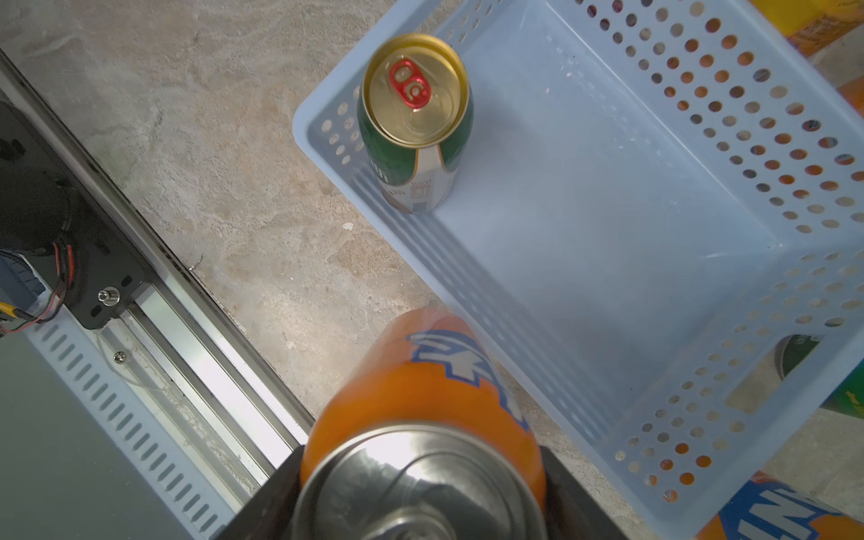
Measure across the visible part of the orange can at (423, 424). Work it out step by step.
True size ≈ 5.4 cm
Edge pixels: (315, 424), (527, 424)
Size in pixels = 527 - 315 = 212 px
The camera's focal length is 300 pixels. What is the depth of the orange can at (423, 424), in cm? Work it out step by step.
Depth = focal length × true size / size in pixels = 300 × 5.4 / 212 = 7.6 cm
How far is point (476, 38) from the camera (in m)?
0.269
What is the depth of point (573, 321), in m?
0.264
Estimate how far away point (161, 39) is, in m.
0.281
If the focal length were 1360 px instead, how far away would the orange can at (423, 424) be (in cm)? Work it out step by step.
Depth = focal length × true size / size in pixels = 1360 × 5.4 / 212 = 34.6 cm
